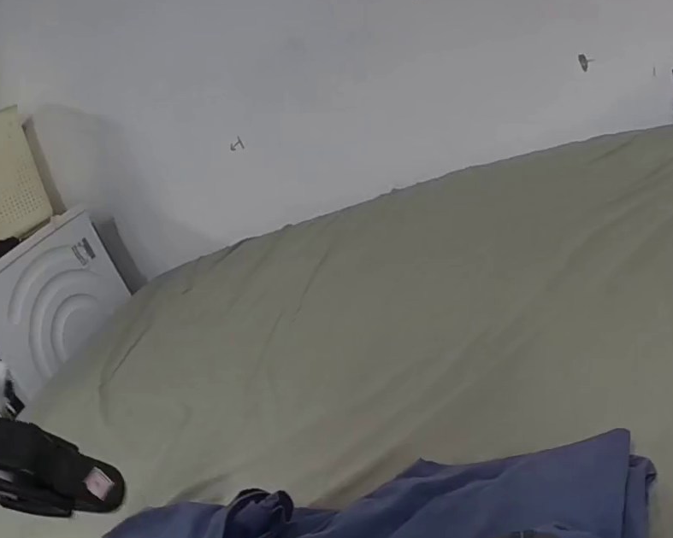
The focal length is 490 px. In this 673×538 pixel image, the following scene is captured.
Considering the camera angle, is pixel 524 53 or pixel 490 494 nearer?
pixel 490 494

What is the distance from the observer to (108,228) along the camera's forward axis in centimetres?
178.1

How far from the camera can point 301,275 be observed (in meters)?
0.89

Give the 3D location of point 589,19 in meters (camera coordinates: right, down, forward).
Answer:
(0.552, -0.636, 0.980)

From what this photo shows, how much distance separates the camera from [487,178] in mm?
991

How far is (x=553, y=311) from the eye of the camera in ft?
1.46

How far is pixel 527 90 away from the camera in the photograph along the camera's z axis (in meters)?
1.11

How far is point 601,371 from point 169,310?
3.263 feet

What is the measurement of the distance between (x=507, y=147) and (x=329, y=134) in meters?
0.48

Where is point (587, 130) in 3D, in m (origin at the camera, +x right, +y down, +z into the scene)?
(0.606, -0.374, 1.092)

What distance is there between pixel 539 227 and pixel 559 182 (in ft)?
0.68

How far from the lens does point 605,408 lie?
30.8 centimetres

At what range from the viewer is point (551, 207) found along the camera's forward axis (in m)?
0.69

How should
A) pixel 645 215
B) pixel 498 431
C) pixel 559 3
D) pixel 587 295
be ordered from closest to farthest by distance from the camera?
pixel 498 431 → pixel 587 295 → pixel 645 215 → pixel 559 3

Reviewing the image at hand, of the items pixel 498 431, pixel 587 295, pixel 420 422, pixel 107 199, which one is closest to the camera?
pixel 498 431

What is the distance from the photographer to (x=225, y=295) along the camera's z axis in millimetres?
1013

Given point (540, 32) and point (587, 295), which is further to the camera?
point (540, 32)

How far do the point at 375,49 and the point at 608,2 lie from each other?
23.21 inches

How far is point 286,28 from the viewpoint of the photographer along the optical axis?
1257mm

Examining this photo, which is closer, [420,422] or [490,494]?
[490,494]

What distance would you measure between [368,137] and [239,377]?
2.800 ft

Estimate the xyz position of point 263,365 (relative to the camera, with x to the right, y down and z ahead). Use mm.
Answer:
(-98, 122, 634)

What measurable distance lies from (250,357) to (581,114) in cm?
97.2
